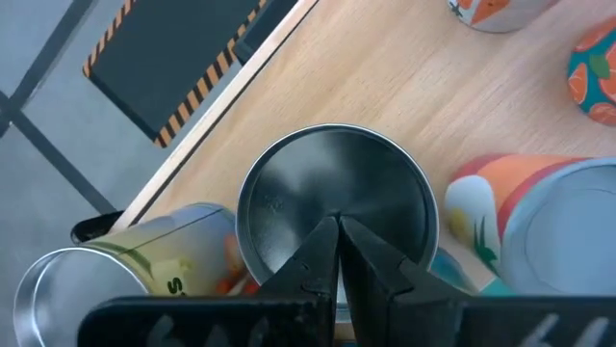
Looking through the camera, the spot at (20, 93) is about 4 feet away.
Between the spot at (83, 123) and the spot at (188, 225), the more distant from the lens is the spot at (83, 123).
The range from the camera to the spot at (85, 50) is 4 feet.
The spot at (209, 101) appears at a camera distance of 4 feet.
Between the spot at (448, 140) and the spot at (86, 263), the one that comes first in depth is the spot at (86, 263).
